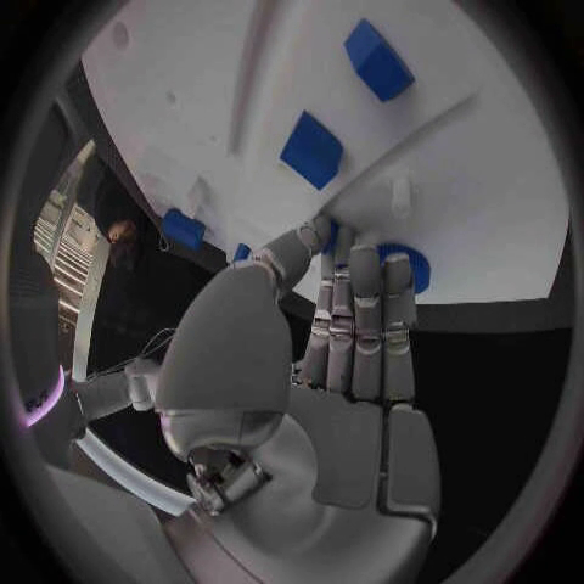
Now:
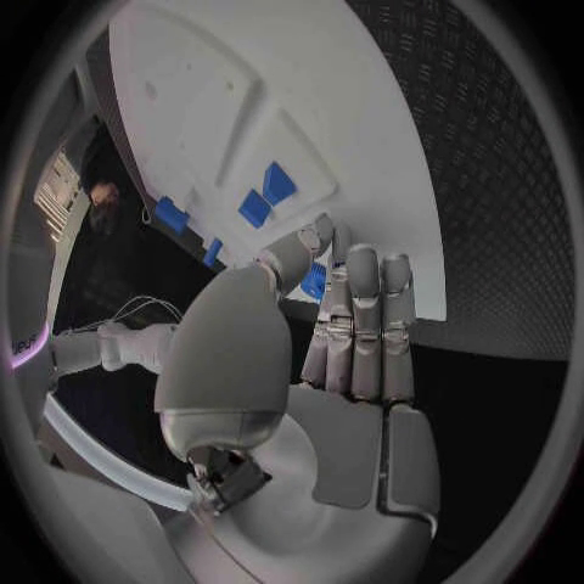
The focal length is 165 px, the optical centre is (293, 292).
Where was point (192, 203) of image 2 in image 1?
[204, 205]
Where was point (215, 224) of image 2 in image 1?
[239, 227]
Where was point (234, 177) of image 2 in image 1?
[262, 124]
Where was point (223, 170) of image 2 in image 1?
[241, 119]
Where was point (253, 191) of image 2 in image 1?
[308, 125]
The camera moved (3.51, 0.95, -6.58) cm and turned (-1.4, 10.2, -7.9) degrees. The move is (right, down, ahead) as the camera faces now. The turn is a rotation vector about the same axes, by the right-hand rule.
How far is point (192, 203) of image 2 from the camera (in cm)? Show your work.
Same point in image 1: (204, 205)
Lens distortion: too large to triangulate
Depth: about 20.4 cm
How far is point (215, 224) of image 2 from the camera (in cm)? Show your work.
Same point in image 1: (239, 227)
Lens distortion: too large to triangulate
Depth: about 21.3 cm
